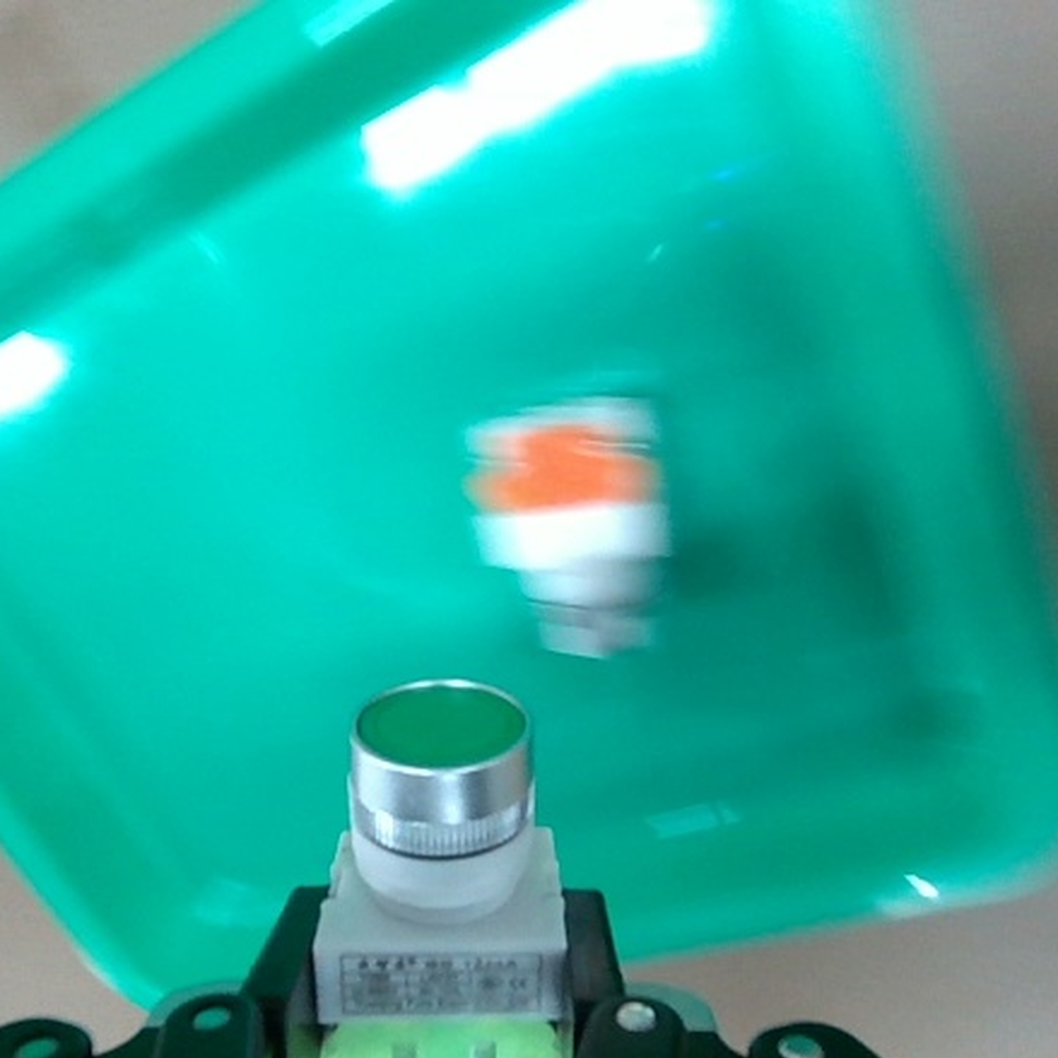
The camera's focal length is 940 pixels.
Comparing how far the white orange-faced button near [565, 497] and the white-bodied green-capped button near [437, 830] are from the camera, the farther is the white orange-faced button.
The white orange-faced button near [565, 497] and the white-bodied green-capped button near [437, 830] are 119 mm apart.
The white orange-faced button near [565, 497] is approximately 52 mm in width.
